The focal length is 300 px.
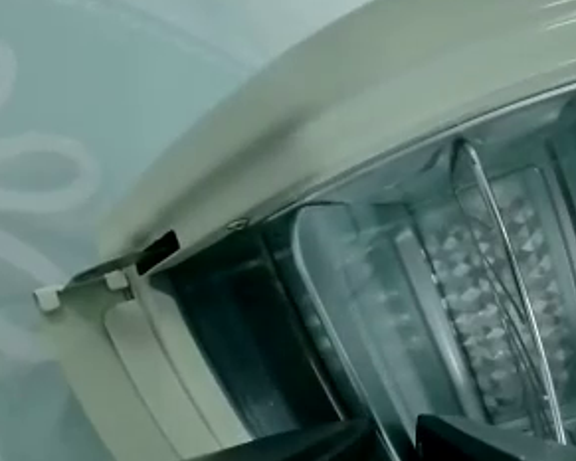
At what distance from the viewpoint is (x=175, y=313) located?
11.2 centimetres

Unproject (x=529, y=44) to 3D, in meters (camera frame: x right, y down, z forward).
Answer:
(0.043, -0.039, 0.042)

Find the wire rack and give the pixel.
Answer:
(503, 277)

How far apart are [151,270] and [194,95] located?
170 mm

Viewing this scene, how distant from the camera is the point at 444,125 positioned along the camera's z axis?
7.2 centimetres

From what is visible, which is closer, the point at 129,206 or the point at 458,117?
the point at 458,117

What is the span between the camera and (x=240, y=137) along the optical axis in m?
0.07

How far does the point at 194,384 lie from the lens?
4.13 inches

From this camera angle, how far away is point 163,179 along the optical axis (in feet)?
0.29

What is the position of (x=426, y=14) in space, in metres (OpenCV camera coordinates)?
(0.024, -0.044, 0.049)

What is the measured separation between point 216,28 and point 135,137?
19.2 cm

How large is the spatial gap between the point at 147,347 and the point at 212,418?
0.135 ft

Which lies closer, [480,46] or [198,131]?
[480,46]

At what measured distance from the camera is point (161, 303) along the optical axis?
110 millimetres

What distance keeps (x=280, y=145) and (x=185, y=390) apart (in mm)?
89

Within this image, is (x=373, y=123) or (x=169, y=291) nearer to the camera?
(x=373, y=123)

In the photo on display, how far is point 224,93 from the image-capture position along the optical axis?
0.872ft

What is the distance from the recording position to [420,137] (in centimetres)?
7.6
